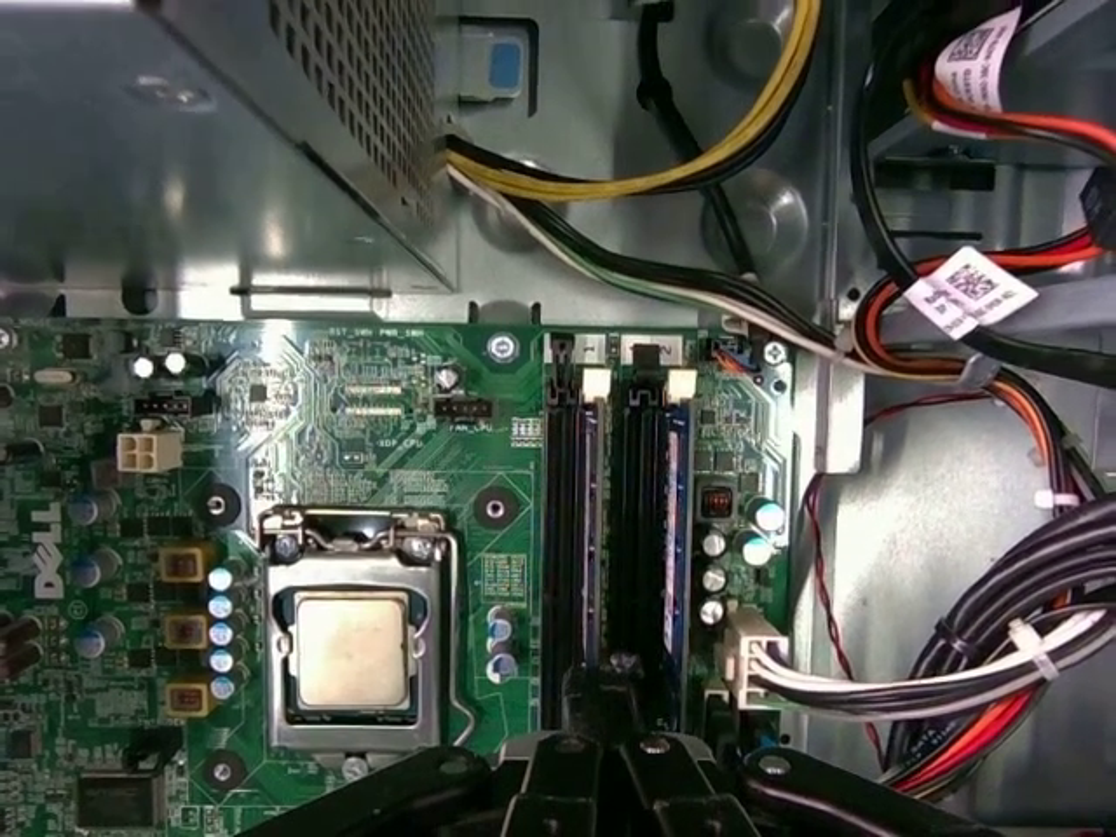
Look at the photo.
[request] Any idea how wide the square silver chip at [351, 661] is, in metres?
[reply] approximately 0.031 m
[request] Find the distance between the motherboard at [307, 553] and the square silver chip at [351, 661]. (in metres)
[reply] approximately 0.031 m
